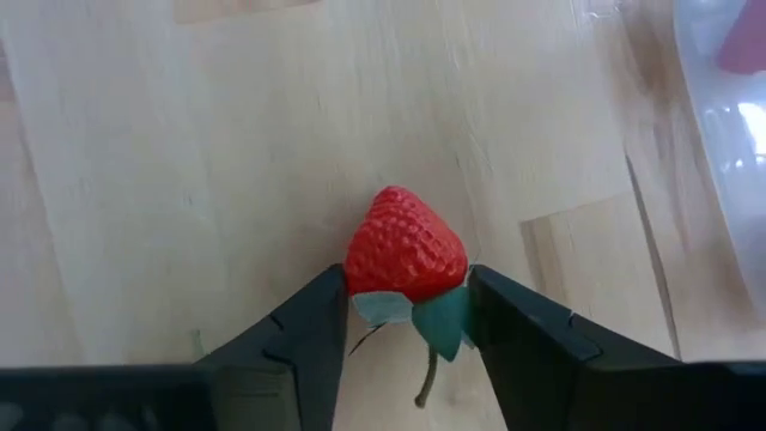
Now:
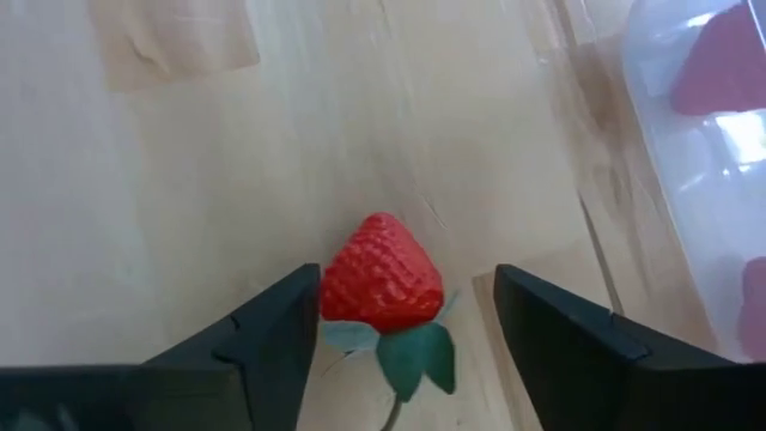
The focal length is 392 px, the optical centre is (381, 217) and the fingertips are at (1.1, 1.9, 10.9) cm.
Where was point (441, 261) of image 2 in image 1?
[491, 205]
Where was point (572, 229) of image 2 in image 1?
[616, 182]
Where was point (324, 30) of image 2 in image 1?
out of view
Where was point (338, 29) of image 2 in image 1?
out of view
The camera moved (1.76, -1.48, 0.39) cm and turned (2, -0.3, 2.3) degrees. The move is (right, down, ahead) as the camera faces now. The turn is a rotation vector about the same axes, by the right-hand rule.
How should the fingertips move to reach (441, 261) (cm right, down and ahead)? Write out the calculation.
Same point in image 1: (491, 205)
Lens distortion: small
Corrected for the turn = (491, 205) rotated by (-2, 0.3, -2.3) degrees = (493, 214)
Parallax in x = 493 - 441 = 52 px
Pixels from centre = 493 - 381 = 112 px
Depth = (focal length * move right - pixels from centre * move ahead) / parallax = (392 * 1.76 - 112 * 0.39) / 52 = (689.92 - 43.68) / 52 = 646.24 / 52 = 12.4 cm
Right of the camera = (x - centre x) * depth / focal length = (441 - 381) * 12.4 / 392 = 1.9 cm
Down from the camera = (y - centre y) * depth / focal length = (261 - 217) * 12.4 / 392 = 1.4 cm
Offset = (right, down, depth) - fingertips = (1.9, 1.4, 12.4) - (1.1, 1.9, 10.9) = (0.8, -0.5, 1.5) cm
Is that point where the fingertips would close? no
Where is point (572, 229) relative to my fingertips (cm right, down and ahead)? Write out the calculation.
Same point in image 1: (616, 182)
Lens distortion: small
Corrected for the turn = (616, 182) rotated by (-2, 0.3, -2.3) degrees = (617, 186)
Parallax in x = 617 - 572 = 45 px
Pixels from centre = 617 - 381 = 236 px
Depth = (focal length * move right - pixels from centre * move ahead) / parallax = (392 * 1.76 - 236 * 0.39) / 45 = (689.92 - 92.04) / 45 = 597.88 / 45 = 13.3 cm
Right of the camera = (x - centre x) * depth / focal length = (572 - 381) * 13.3 / 392 = 6.5 cm
Down from the camera = (y - centre y) * depth / focal length = (229 - 217) * 13.3 / 392 = 0.4 cm
Offset = (right, down, depth) - fingertips = (6.5, 0.4, 13.3) - (1.1, 1.9, 10.9) = (5.4, -1.5, 2.4) cm
Is that point where the fingertips would close? no
